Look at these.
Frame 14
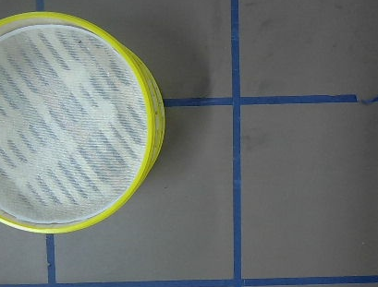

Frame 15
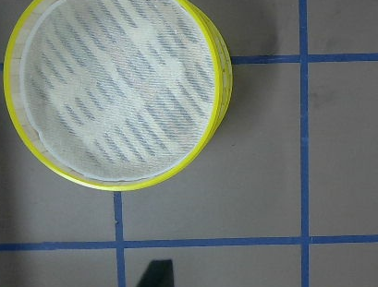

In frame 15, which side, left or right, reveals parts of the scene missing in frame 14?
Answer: left
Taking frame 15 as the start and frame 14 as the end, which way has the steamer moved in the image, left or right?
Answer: left
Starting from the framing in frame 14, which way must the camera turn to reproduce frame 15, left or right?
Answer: left
